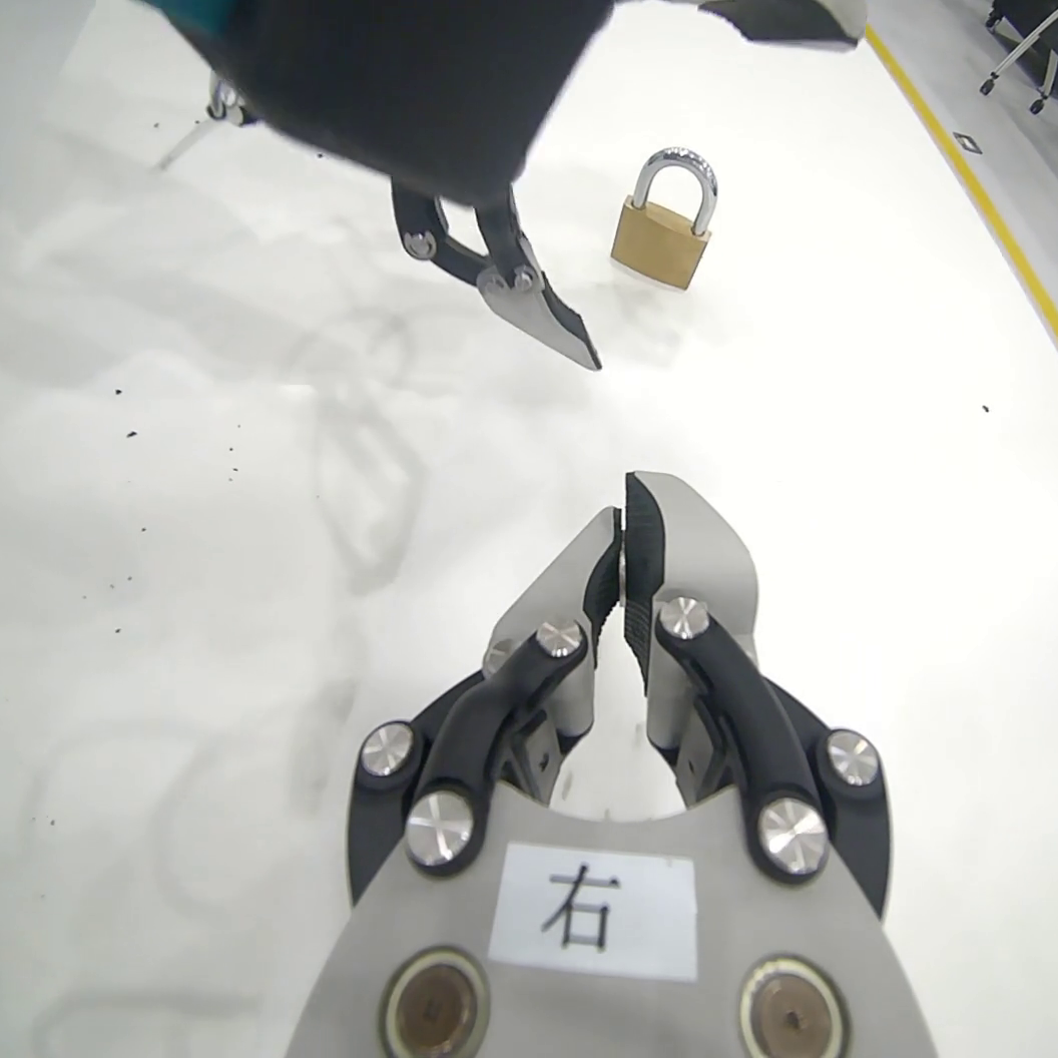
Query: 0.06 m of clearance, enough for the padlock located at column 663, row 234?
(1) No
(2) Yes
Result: (2) Yes
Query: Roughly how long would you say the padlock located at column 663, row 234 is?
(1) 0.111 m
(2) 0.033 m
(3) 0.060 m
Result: (3) 0.060 m
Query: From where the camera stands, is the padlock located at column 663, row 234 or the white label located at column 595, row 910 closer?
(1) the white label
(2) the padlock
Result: (1) the white label
